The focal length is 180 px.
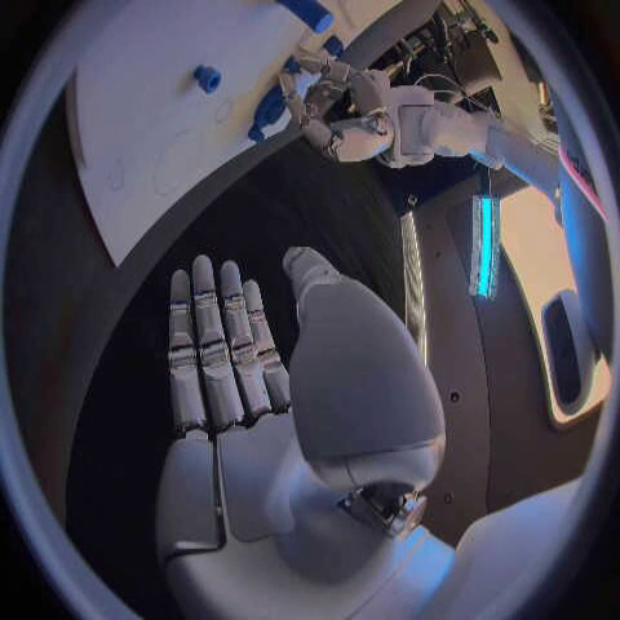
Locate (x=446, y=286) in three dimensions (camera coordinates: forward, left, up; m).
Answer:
(1.666, -1.669, 0.220)

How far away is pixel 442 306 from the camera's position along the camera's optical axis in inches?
64.28

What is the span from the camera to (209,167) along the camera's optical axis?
18.2 cm

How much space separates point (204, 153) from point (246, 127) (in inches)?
2.97

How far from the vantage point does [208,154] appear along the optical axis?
0.158 meters

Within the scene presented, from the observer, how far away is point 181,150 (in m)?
0.111

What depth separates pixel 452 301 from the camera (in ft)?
5.029

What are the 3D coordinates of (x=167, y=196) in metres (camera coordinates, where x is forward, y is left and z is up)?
(0.139, 0.151, 0.098)

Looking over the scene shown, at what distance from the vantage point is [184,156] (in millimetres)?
121

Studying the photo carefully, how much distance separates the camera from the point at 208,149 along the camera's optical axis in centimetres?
15.1

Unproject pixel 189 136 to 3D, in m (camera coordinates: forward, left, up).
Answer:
(0.106, 0.105, 0.125)

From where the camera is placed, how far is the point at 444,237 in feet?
6.142

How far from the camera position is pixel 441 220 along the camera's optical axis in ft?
6.576
